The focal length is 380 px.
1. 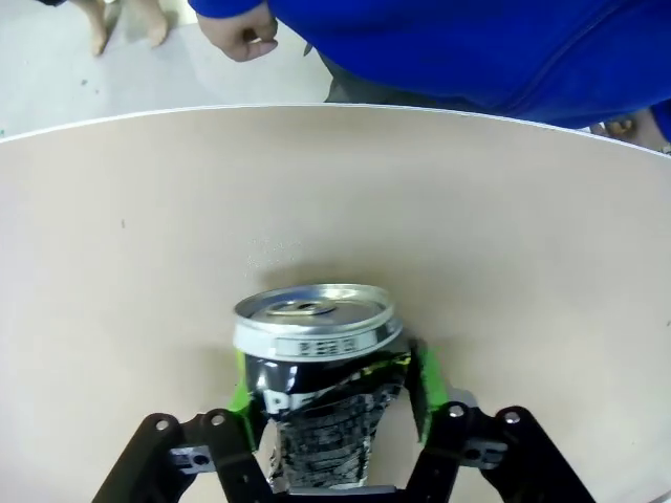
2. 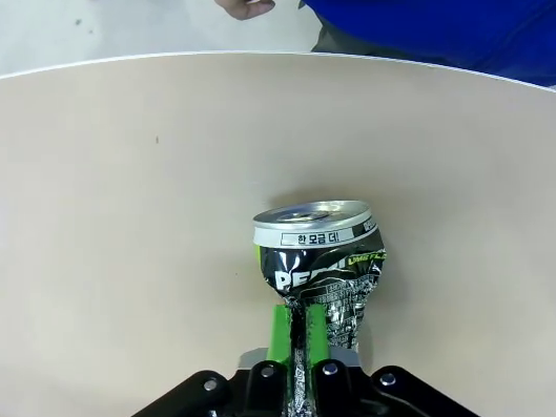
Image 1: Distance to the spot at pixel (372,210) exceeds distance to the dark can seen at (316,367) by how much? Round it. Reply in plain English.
5 centimeters more distance.

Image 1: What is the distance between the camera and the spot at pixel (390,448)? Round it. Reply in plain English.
The camera is 17 centimeters from the spot at pixel (390,448).

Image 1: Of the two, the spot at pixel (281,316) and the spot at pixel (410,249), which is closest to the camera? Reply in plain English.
It looks like the spot at pixel (281,316) is nearer.

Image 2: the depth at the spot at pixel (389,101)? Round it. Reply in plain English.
19 centimeters.

